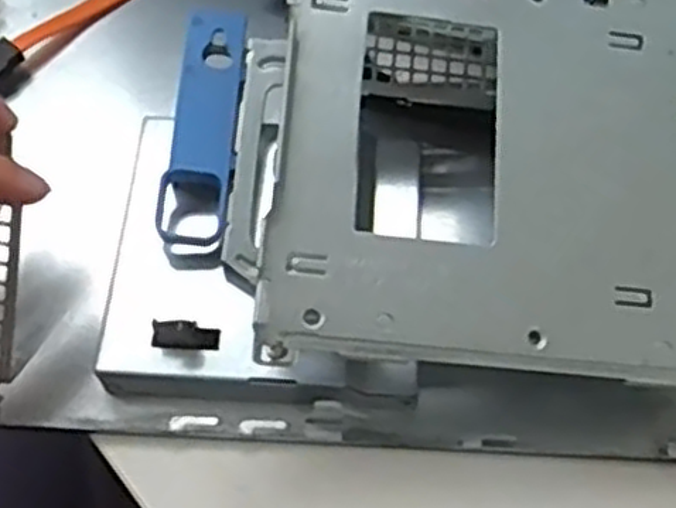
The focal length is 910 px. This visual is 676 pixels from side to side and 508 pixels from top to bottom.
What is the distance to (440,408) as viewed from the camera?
28.6 cm

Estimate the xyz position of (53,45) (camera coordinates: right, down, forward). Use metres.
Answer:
(-0.109, -0.080, 0.345)

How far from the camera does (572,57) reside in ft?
0.92

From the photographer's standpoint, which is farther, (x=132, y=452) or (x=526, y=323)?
(x=132, y=452)

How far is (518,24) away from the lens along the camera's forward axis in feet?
0.92

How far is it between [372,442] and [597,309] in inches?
3.09

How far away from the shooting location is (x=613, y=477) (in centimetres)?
27.9

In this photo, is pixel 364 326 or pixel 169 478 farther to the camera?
pixel 169 478

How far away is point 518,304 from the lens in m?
0.26

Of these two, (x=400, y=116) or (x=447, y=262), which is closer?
(x=447, y=262)

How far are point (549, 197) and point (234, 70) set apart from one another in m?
0.11

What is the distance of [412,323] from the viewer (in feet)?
0.82

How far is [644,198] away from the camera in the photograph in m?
0.27

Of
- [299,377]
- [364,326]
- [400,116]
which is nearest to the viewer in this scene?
[364,326]

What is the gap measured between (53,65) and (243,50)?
87 millimetres

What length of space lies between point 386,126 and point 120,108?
103 millimetres

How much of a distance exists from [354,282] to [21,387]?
115mm

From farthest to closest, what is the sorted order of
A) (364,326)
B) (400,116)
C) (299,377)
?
1. (400,116)
2. (299,377)
3. (364,326)

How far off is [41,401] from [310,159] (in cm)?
11.6

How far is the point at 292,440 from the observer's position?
0.917 ft

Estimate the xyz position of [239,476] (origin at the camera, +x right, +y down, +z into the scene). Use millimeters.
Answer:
(-29, 66, 276)

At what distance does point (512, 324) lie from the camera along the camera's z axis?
0.833ft

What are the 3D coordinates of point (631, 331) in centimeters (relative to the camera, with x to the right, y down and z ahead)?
(8.3, 2.2, 25.8)
